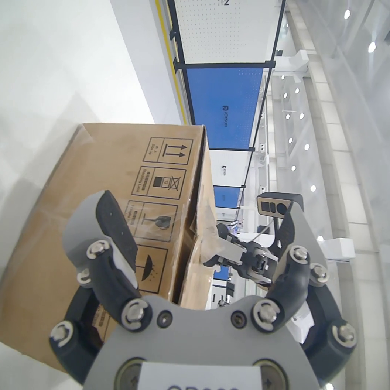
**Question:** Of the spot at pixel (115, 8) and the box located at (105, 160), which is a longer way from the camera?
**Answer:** The spot at pixel (115, 8).

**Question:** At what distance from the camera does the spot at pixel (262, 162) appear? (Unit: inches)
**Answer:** About 264.5in.

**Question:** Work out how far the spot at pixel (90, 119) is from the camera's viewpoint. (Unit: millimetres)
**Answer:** About 242mm.

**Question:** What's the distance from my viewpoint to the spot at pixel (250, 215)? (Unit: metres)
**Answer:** About 6.651m.

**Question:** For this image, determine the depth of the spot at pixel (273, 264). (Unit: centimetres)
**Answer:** About 23.9cm.

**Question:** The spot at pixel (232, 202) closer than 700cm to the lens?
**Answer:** Yes.

